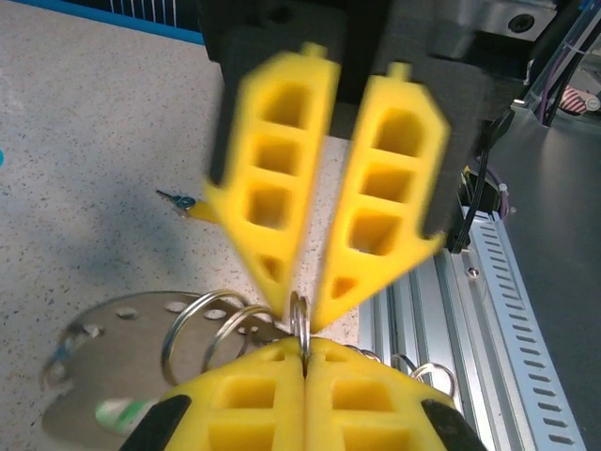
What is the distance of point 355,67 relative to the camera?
0.11m

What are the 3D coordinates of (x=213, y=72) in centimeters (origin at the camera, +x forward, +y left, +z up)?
(53.5, 12.8, 22.4)

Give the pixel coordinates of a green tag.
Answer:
(121,413)

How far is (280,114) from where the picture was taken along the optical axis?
0.299 feet

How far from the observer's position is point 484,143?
32.7 cm

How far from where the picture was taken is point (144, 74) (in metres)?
0.50

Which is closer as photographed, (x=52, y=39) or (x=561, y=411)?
(x=561, y=411)

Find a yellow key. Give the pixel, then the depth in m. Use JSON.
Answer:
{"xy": [197, 209], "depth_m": 0.342}

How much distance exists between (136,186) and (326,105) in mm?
316

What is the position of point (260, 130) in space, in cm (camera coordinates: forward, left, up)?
(8.4, 0.9, 2.2)

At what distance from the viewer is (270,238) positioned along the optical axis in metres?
0.09

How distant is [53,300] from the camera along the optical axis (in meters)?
0.26

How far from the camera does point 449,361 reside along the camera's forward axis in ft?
0.94

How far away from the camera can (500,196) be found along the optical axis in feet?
1.45

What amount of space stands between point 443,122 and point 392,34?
0.02 meters

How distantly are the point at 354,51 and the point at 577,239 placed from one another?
0.45m

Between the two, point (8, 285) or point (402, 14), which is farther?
point (8, 285)

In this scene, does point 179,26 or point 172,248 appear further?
point 179,26

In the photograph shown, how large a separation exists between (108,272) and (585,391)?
1.280ft
